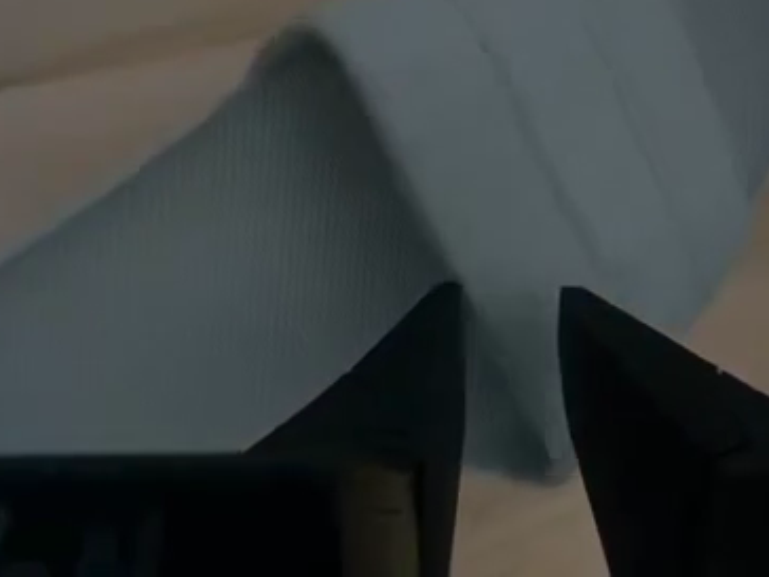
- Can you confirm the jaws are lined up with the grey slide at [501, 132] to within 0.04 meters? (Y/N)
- Y
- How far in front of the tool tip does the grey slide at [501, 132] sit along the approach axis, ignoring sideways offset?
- 1.2 inches
